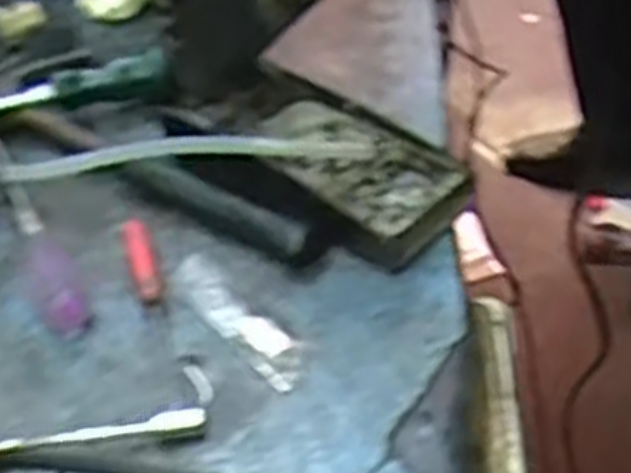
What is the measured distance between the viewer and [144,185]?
1.956 feet

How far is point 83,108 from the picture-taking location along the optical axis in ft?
2.168

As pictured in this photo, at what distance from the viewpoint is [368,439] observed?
18.27 inches

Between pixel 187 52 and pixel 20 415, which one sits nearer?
pixel 20 415

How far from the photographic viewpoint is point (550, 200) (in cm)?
188.1

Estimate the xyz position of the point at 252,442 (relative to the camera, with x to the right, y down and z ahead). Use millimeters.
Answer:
(-25, 84, 472)

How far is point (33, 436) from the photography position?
1.591ft

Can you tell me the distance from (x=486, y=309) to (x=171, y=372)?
0.153m

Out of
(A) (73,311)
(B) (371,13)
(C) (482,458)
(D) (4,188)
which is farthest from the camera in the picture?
(B) (371,13)

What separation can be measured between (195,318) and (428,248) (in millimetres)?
114

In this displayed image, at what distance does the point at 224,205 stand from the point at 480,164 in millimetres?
1387

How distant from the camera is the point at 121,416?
0.486 meters

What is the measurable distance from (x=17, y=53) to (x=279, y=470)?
0.367m

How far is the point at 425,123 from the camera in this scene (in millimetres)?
644

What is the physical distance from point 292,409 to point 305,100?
191mm

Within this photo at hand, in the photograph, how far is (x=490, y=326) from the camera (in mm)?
540

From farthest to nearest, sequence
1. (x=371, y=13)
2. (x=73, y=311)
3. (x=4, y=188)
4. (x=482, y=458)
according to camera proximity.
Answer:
(x=371, y=13), (x=4, y=188), (x=73, y=311), (x=482, y=458)

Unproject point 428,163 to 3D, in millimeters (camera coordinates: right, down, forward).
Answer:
(57, -37, 572)

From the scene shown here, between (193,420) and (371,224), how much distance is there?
14.0 centimetres

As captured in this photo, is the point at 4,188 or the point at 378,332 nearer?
the point at 378,332

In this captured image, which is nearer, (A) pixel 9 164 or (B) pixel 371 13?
(A) pixel 9 164

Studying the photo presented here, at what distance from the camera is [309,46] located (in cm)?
70.1

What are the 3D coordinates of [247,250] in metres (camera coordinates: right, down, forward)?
(-0.033, 0.007, 0.560)
